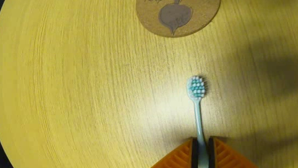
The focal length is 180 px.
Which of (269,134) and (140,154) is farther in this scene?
(140,154)

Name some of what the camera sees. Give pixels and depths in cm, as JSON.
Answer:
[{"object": "pale green toothbrush", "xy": [198, 110], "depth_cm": 14.0}, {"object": "round cork coaster", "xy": [178, 2], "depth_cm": 14.5}, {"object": "wooden desktop", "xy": [84, 77], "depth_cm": 18.8}]

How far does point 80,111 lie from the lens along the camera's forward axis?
18.9 centimetres

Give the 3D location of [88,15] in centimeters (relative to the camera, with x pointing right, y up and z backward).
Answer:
(-7.8, 8.6, -18.9)

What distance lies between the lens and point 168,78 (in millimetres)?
152

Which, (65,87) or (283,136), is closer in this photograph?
(283,136)

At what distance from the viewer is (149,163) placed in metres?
0.160

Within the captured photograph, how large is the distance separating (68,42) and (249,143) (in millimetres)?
232

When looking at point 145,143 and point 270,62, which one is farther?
point 145,143

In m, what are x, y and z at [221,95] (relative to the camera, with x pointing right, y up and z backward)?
(0.059, -0.012, -0.136)

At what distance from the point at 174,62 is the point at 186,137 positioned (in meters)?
0.075

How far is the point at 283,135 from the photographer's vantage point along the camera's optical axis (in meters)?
0.115

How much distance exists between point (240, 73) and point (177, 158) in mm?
92

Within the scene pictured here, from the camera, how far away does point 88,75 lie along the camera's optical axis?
0.610 ft

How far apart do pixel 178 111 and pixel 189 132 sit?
22 millimetres

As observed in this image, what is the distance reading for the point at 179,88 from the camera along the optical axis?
14.8 cm

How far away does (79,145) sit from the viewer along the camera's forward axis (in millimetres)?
192

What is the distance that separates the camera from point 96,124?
18.1cm
